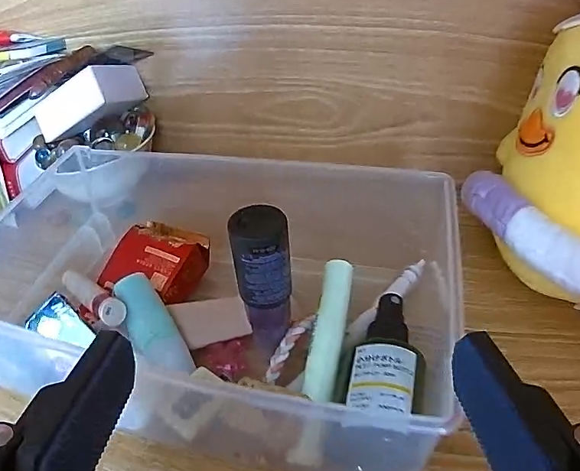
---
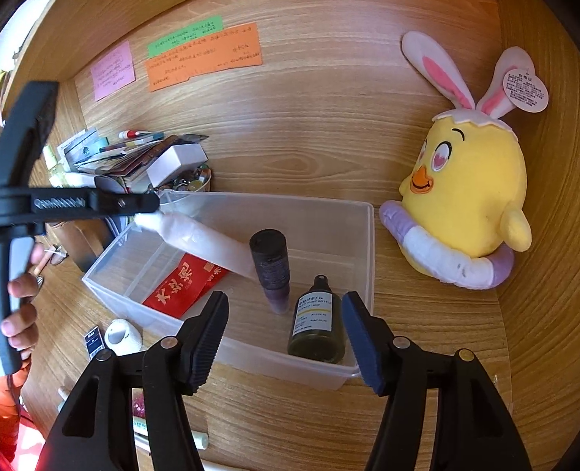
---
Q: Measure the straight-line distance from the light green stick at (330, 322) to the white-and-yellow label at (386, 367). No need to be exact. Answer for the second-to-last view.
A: 4 centimeters
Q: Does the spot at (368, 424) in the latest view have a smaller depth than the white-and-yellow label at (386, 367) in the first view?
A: yes
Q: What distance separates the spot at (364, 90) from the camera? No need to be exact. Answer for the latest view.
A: 24 centimeters
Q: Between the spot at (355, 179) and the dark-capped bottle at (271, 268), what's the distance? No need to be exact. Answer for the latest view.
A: 22 centimeters
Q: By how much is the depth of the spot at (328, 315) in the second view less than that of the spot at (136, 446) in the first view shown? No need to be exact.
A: 5 centimeters
